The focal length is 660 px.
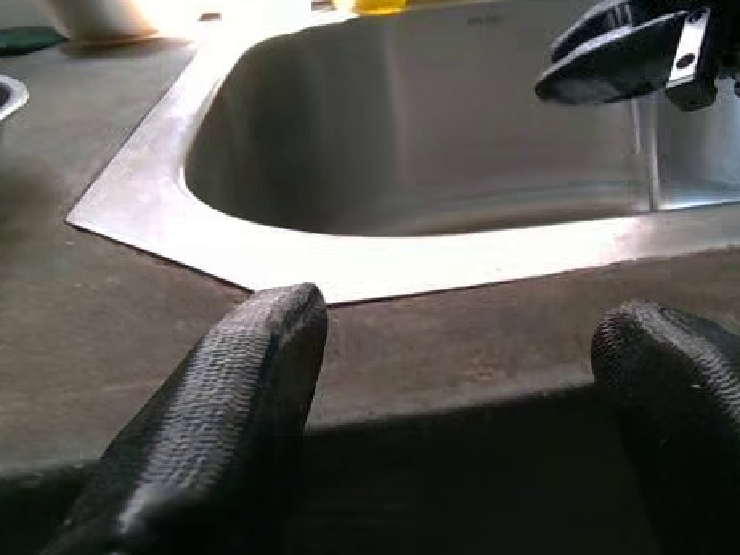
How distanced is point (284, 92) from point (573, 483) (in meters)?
0.410

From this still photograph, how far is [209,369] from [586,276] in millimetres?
93

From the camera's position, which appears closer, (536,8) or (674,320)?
(674,320)

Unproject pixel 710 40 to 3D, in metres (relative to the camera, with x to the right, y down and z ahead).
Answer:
(0.104, -0.073, 0.191)

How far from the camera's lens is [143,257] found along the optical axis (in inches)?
6.90

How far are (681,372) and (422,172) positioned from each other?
52.3 cm

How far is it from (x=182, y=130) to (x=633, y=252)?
0.204 m

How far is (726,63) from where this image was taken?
210 millimetres

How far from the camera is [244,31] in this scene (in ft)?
1.610

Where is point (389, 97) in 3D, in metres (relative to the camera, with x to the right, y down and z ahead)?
(0.017, -0.154, 0.552)

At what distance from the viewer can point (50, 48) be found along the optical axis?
1.693 feet

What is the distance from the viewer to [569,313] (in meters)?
0.129

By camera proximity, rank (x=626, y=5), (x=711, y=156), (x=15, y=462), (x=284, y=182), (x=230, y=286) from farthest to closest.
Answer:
1. (x=711, y=156)
2. (x=284, y=182)
3. (x=626, y=5)
4. (x=230, y=286)
5. (x=15, y=462)

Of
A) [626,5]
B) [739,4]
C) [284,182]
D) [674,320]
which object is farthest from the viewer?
[284,182]

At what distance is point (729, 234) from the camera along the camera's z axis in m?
0.148

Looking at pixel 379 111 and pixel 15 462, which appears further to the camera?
pixel 379 111

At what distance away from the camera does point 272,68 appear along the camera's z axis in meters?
0.469

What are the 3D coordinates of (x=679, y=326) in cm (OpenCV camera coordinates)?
(4.1, 0.6, 8.4)

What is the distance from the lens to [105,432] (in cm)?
11.7

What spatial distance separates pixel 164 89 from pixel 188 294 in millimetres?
237

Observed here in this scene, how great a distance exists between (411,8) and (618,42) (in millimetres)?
343

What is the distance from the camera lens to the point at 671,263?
0.460 ft

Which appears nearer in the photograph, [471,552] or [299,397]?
[299,397]
